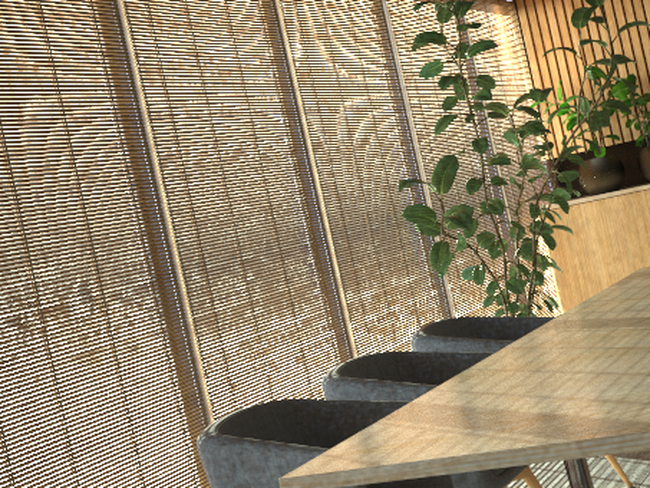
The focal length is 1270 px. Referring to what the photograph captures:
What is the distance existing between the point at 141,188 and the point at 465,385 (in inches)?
80.5

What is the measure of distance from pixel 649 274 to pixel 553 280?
4011 mm

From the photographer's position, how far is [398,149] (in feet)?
25.9

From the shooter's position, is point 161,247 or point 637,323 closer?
point 637,323

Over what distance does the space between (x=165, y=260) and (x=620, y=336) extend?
83.1 inches

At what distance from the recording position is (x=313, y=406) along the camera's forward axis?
178 inches

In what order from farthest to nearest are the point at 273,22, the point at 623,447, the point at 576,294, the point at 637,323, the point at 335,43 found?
1. the point at 576,294
2. the point at 335,43
3. the point at 273,22
4. the point at 637,323
5. the point at 623,447

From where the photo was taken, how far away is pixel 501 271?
9.10 meters

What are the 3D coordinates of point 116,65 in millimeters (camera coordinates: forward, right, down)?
(5415, -883, -760)

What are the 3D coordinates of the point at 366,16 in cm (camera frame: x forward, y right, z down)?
(814, 27, -147)

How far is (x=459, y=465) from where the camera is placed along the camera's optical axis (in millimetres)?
2862

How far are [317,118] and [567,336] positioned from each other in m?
2.83

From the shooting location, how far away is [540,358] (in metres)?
4.11

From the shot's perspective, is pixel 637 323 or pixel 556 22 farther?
pixel 556 22

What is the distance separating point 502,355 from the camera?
4.39 metres

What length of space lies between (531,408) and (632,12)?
299 inches

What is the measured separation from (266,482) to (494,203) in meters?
4.28

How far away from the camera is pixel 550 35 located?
10.5 metres

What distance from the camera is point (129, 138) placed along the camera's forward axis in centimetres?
540

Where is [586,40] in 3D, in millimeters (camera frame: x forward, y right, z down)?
(7623, 1584, -1231)

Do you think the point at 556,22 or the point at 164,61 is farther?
the point at 556,22

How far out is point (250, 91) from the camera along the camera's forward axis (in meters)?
6.38

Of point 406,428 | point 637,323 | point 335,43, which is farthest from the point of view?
point 335,43
